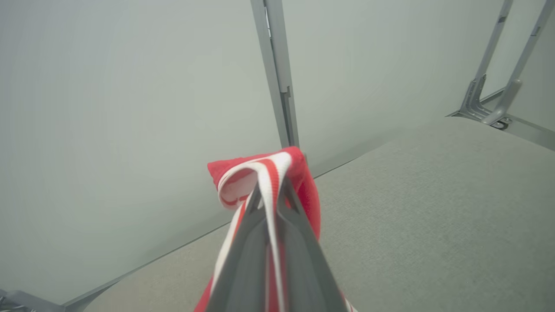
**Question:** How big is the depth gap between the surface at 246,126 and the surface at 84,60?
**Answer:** ~0.237 m

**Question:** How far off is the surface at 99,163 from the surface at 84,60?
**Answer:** ~0.216 m

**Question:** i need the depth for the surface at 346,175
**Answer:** ~0.511 m

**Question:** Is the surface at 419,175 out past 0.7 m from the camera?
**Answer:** no

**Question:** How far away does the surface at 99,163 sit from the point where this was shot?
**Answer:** ~0.457 m

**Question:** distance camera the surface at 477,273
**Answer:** ~0.310 m

